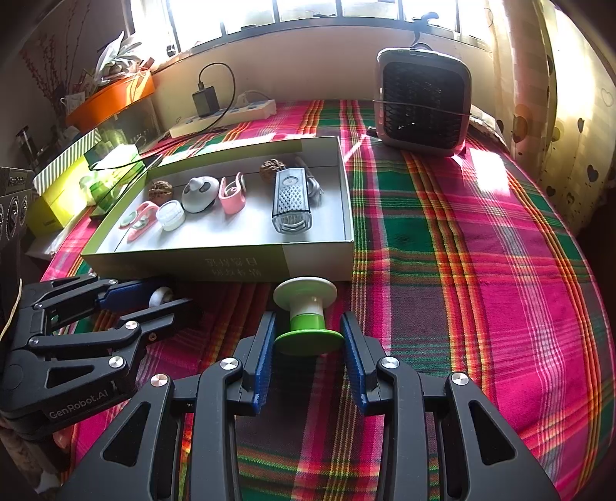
Of the tray and the green-and-white spool, the camera is farther from the tray.
The estimated depth of the bike light from the camera is 6.5 in.
The estimated width of the bike light is 1.0 in.
